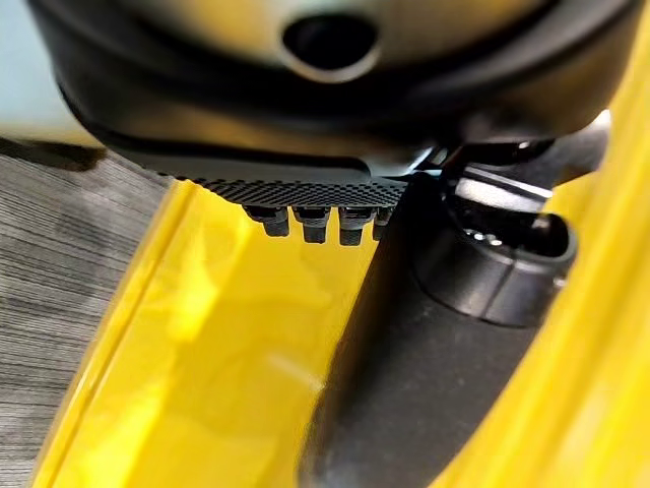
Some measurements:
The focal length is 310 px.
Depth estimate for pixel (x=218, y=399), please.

0.453 m

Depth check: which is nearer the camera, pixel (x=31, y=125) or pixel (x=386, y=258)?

Pixel (x=386, y=258)

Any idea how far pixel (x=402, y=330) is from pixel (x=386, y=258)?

0.016 m

